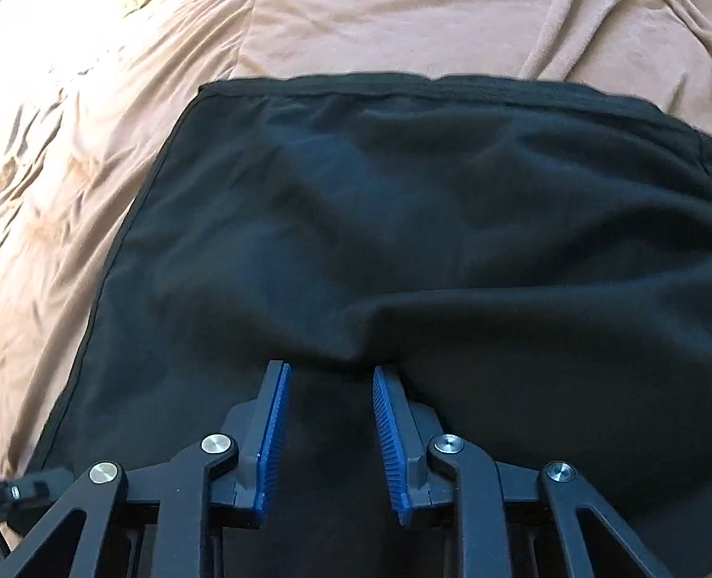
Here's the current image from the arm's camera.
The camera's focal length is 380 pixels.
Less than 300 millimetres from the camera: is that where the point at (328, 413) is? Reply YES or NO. YES.
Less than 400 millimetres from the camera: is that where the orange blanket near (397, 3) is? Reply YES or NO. YES.
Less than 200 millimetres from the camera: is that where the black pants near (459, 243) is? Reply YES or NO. YES.
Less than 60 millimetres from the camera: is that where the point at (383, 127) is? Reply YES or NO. NO.
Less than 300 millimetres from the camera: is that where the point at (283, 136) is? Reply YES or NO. YES.
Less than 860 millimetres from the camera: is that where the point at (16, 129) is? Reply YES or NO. YES.
